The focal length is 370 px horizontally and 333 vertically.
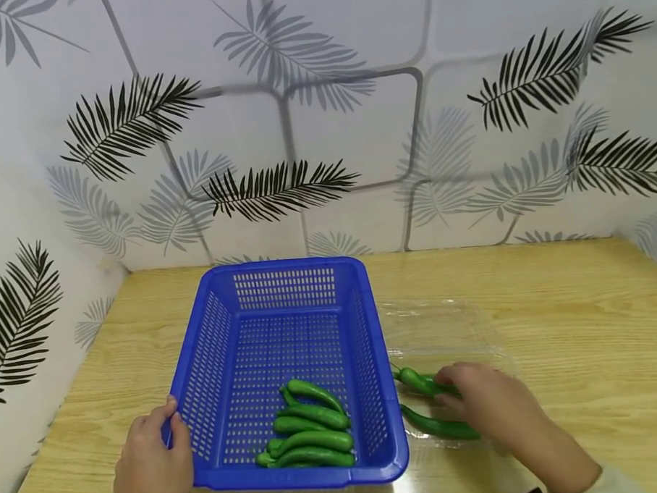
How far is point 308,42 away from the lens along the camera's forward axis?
1.530 ft

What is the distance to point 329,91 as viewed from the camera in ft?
1.693

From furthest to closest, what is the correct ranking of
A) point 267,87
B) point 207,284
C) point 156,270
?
point 156,270 → point 207,284 → point 267,87

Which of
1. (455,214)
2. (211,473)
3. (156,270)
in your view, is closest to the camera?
(211,473)

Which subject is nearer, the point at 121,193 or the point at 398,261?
the point at 121,193

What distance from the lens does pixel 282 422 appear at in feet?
1.585

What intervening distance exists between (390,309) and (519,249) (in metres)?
0.307

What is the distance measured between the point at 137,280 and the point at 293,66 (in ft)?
1.838

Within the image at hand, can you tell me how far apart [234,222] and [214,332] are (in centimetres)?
24.0

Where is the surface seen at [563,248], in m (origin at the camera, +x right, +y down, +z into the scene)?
(0.441, 0.005, 0.774)

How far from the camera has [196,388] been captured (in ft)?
1.559

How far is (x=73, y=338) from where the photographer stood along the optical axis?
561 millimetres

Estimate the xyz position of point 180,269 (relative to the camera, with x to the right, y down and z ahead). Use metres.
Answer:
(-0.319, 0.055, 0.777)

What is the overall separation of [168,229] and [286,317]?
11.07 inches

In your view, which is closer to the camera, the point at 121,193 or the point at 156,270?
the point at 121,193

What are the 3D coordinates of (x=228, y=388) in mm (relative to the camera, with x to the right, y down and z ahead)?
(-148, 234, 543)

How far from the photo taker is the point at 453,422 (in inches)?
19.17

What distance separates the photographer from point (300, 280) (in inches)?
24.74

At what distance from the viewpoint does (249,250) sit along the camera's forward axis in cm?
75.8

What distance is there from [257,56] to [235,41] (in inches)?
1.31

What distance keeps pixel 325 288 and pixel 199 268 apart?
0.306 metres

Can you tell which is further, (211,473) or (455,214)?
(455,214)

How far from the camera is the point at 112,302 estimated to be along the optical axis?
2.277ft
